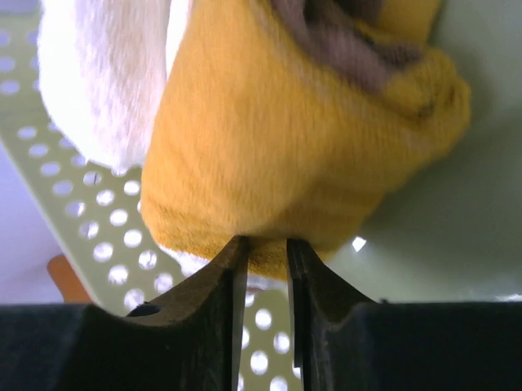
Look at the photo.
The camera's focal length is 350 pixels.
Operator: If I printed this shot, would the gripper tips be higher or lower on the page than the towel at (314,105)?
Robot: lower
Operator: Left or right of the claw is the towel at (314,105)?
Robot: right
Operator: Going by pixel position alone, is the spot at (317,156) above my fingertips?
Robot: yes
